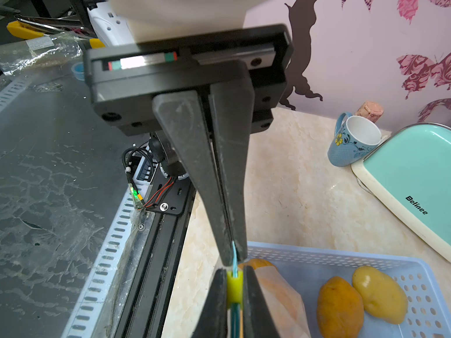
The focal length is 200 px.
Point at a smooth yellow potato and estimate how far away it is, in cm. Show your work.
Position in the image: (385, 300)
Edges: (369, 313), (389, 276)
Size in the image = √((389 - 369)² + (313 - 276)²) = 42 px
Actual size ≈ 6.6 cm
Depth = focal length × actual size / size in the image = 200 × 6.6 / 42 = 31.4 cm
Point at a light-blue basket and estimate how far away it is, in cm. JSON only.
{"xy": [307, 266], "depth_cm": 36.4}
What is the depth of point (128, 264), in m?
0.330
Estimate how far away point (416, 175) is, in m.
0.382
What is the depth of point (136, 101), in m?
0.090
